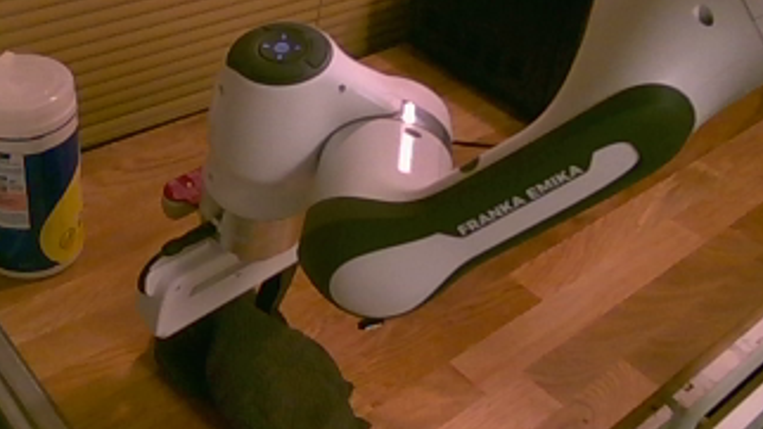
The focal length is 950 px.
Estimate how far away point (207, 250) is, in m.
0.730
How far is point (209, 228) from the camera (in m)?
0.724
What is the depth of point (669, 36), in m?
0.523
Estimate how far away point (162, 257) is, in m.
0.706
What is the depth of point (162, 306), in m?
0.726
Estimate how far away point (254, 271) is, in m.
0.785
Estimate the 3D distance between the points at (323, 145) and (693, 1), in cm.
25.9
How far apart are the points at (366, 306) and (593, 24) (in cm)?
22.4
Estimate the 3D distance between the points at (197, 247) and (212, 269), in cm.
2.1
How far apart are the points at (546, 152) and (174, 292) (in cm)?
31.5
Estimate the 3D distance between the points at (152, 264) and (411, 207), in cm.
22.2
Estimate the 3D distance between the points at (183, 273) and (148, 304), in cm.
4.9
